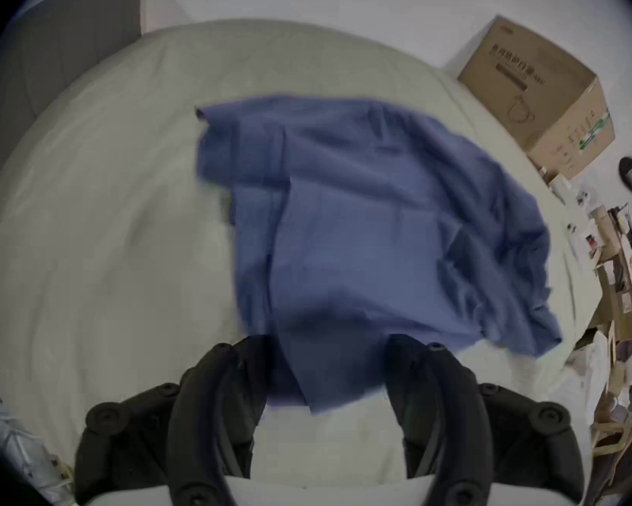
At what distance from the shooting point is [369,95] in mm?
259

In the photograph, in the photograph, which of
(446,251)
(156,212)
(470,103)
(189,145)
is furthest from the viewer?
(470,103)

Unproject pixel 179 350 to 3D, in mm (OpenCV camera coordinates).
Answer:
(-71, 50, 92)

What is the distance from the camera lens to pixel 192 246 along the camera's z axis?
11.7cm

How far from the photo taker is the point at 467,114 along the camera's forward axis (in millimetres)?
386

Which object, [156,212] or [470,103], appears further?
[470,103]

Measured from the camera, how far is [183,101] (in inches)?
6.90

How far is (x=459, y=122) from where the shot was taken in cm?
32.4

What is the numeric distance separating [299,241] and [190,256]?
0.07m

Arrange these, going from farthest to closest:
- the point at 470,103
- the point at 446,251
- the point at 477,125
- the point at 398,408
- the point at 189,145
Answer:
1. the point at 470,103
2. the point at 477,125
3. the point at 446,251
4. the point at 189,145
5. the point at 398,408

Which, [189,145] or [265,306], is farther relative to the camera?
[189,145]

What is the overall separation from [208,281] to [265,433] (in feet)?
0.28

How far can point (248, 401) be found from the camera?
80 millimetres

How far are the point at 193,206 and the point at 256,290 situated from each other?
7.1 centimetres

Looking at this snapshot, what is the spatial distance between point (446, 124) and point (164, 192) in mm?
415

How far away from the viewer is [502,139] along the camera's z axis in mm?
409

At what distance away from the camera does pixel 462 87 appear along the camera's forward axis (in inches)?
24.00

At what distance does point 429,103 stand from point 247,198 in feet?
1.37

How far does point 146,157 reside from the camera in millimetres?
136

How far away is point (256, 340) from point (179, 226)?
0.08 metres

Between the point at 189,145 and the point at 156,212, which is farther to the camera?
the point at 189,145

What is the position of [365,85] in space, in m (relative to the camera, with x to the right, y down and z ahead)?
(0.077, -0.270, 0.277)

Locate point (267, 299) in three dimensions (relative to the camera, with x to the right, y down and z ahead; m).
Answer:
(-0.028, 0.027, 0.123)
